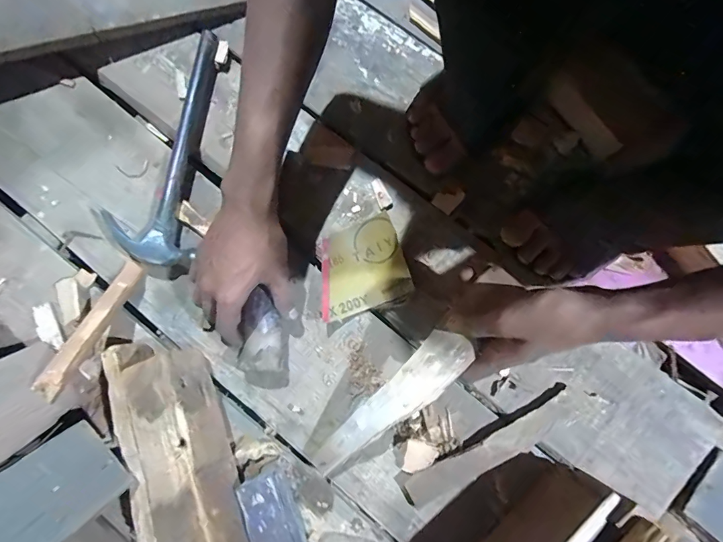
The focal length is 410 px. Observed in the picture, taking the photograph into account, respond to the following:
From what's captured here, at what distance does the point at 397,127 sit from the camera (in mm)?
530

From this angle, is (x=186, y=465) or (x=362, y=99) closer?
(x=186, y=465)

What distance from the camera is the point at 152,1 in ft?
1.688

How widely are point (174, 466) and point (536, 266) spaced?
44.0cm

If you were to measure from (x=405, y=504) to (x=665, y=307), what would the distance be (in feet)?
1.083

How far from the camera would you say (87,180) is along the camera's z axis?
503 mm

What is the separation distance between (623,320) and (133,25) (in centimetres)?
63.4

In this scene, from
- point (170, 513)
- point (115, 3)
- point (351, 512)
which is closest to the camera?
point (170, 513)

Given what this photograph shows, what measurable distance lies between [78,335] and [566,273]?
21.12 inches

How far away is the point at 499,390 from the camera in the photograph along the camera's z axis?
1.594 ft

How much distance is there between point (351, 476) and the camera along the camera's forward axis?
1.529 feet

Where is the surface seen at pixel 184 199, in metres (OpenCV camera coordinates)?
(-0.222, -0.090, 0.500)

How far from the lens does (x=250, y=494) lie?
40.7 cm

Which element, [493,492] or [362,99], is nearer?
[493,492]

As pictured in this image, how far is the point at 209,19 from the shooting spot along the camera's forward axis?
21.31 inches

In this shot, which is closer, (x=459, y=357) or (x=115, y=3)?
(x=459, y=357)

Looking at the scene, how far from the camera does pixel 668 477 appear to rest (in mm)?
475

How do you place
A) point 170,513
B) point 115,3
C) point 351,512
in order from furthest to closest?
point 115,3 → point 351,512 → point 170,513

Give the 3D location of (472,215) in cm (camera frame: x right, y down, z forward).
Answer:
(13.9, -7.0, 51.5)

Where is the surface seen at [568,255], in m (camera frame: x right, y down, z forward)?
(0.236, -0.018, 0.475)

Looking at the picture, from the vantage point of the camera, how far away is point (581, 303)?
33.0 cm

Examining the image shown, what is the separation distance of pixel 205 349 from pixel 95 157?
0.286m

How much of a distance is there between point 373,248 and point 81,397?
15.09 inches
